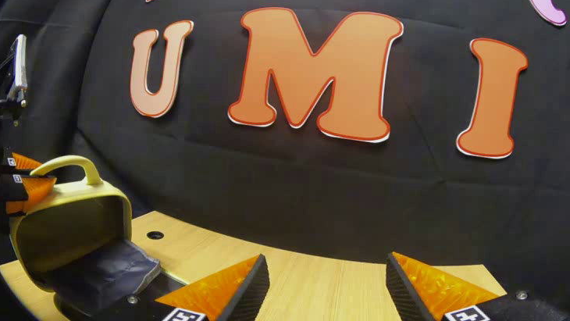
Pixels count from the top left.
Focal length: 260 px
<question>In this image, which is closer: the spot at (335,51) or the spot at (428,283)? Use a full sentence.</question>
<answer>Of the spot at (428,283) and the spot at (335,51), the one nearer the lens is the spot at (428,283).</answer>
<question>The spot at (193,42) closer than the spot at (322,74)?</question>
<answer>No.</answer>
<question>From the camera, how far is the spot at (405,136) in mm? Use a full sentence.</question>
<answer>The distance between the camera and the spot at (405,136) comes out to 448 mm.</answer>
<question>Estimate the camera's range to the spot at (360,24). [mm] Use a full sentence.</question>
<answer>The spot at (360,24) has a depth from the camera of 414 mm.</answer>
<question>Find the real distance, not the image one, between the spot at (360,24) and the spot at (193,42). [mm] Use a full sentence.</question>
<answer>A string stretched from the spot at (360,24) to the spot at (193,42) would measure 405 mm.</answer>
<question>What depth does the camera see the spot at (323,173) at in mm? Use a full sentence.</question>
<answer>The range from the camera to the spot at (323,173) is 522 mm.</answer>
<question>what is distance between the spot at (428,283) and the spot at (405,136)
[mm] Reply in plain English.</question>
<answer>Straight-line distance, the spot at (428,283) to the spot at (405,136): 410 mm.</answer>
